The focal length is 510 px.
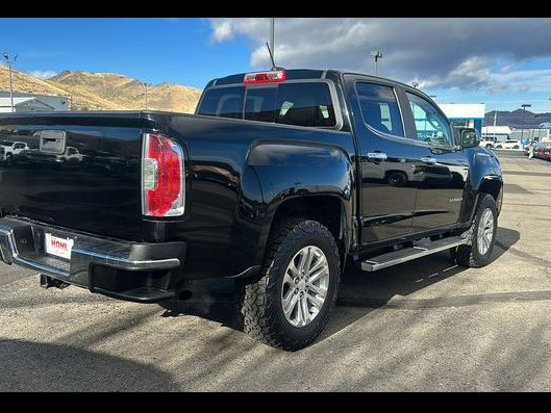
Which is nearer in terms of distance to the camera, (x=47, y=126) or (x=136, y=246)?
(x=136, y=246)

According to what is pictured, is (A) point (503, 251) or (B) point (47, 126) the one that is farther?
(A) point (503, 251)

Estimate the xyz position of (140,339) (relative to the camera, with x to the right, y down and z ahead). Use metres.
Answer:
(-0.96, 0.95, 3.60)

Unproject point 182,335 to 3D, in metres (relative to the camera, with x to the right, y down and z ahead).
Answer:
(-0.68, 0.94, 3.71)

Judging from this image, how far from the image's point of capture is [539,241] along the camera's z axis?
25.0ft

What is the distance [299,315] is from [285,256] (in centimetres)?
51

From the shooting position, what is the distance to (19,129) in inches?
132

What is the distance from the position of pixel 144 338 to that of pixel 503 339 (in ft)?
8.56

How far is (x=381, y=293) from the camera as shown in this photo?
488cm

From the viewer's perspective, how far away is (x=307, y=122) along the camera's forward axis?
4.29m

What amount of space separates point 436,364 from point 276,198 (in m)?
1.50

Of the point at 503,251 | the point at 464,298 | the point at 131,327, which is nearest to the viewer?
the point at 131,327

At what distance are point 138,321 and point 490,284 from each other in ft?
11.6

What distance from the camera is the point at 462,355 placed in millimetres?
3523

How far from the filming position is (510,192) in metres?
14.6

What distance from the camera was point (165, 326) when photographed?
3878 millimetres

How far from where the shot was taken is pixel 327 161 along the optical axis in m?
3.60

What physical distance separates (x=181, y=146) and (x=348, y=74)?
2.05 m

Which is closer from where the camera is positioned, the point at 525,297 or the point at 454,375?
the point at 454,375

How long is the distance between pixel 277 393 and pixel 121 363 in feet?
3.42

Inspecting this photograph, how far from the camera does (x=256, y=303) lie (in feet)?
10.7

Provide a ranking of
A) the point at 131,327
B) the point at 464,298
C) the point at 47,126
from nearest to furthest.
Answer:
the point at 47,126 → the point at 131,327 → the point at 464,298

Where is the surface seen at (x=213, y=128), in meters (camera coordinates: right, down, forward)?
(-0.35, -0.44, 2.84)
